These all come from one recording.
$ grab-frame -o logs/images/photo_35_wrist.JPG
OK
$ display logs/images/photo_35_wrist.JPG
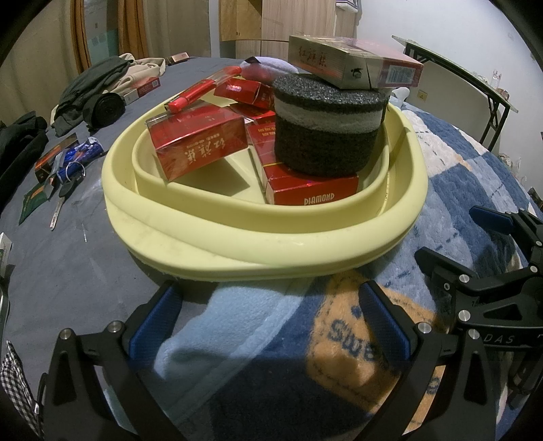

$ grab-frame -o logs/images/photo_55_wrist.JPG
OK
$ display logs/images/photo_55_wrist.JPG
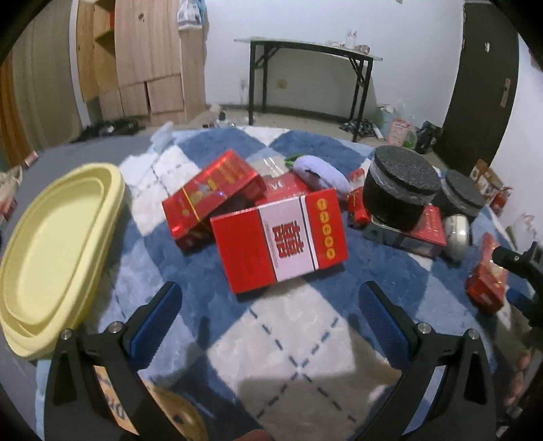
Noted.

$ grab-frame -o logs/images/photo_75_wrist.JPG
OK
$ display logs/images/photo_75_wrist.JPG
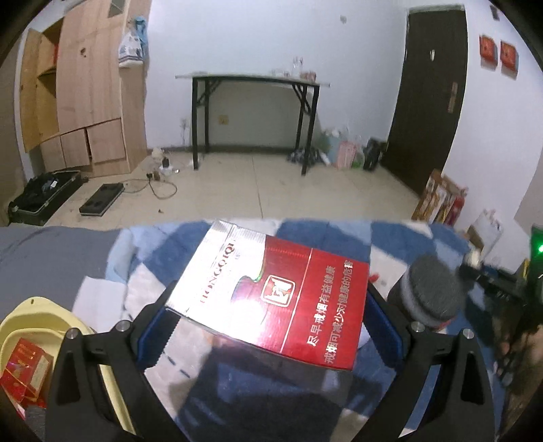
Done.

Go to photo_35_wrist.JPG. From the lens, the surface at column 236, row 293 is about 9.1 cm away.
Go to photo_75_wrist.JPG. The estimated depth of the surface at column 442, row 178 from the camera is 103.3 cm.
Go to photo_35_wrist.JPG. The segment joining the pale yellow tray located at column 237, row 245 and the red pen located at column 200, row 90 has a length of 14.0 cm.
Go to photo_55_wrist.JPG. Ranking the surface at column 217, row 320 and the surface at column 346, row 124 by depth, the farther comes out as the surface at column 346, row 124.
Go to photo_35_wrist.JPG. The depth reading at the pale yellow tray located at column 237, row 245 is 8.0 cm.
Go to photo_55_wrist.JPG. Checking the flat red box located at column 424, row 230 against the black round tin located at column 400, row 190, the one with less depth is the black round tin.
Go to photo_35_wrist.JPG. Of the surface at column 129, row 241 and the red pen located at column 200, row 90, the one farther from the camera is the red pen located at column 200, row 90.
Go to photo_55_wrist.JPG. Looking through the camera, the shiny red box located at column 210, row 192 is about 17.5 cm away.
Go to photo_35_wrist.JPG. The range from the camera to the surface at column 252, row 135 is 14.9 cm.
